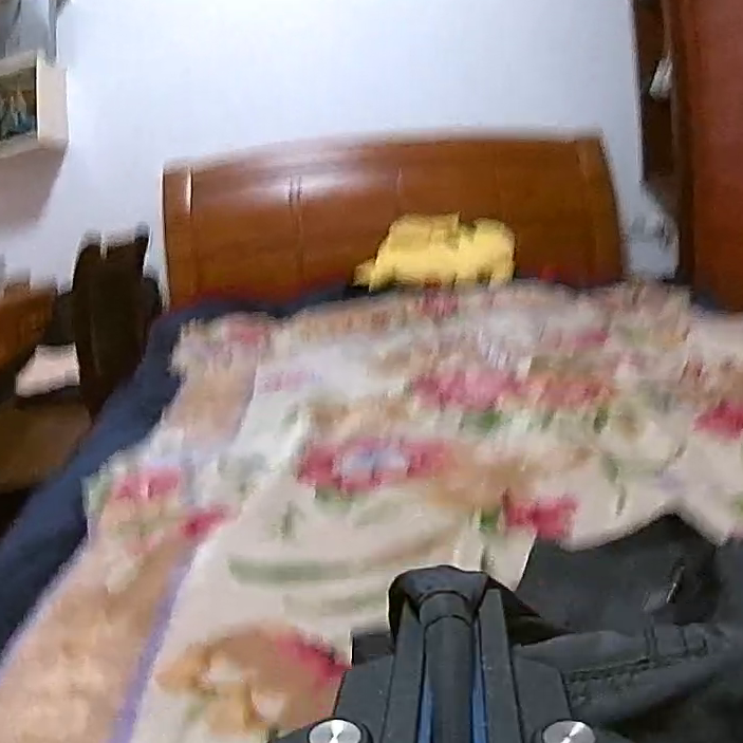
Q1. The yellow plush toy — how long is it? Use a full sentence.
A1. Taking its longest dimension, the yellow plush toy measures about 0.35 m.

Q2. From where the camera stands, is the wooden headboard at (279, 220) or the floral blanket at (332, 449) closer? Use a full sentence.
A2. Depth-wise, of the wooden headboard at (279, 220) and the floral blanket, the nearer is the floral blanket.

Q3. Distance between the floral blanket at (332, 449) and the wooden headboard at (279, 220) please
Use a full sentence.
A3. Measured in 3D, the distance from the floral blanket at (332, 449) to the wooden headboard at (279, 220) is 1.13 m.

